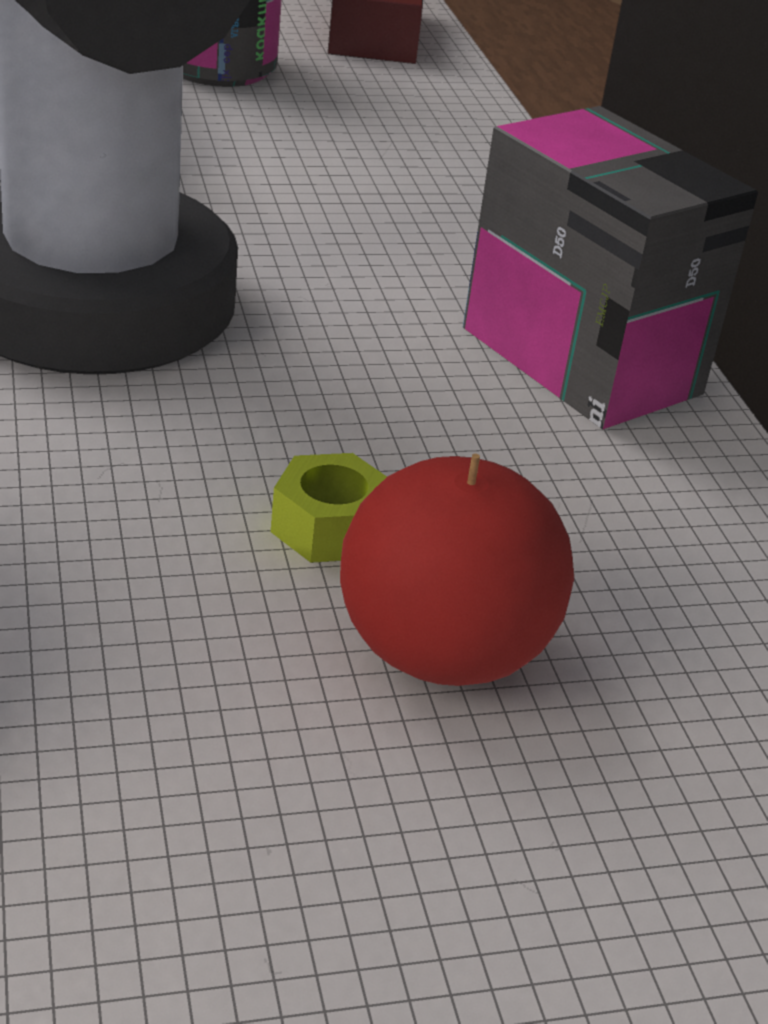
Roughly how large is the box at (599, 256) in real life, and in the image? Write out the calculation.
Physical size ≈ 12.1 cm
Edge pixels: (561, 399), (635, 125)
Apparent size = √((635 - 561)² + (399 - 125)²) = 284 px
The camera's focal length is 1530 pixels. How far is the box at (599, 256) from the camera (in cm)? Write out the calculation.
Distance from the camera = focal length · physical size / apparent size = 1530 · 12.1 / 284 = 65.2 cm
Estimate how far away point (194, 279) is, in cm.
63.3
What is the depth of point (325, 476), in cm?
56.4
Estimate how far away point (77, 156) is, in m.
0.598
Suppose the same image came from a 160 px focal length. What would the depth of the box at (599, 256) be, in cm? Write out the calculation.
Distance from the camera = focal length · physical size / apparent size = 160 · 12.1 / 284 = 6.8 cm
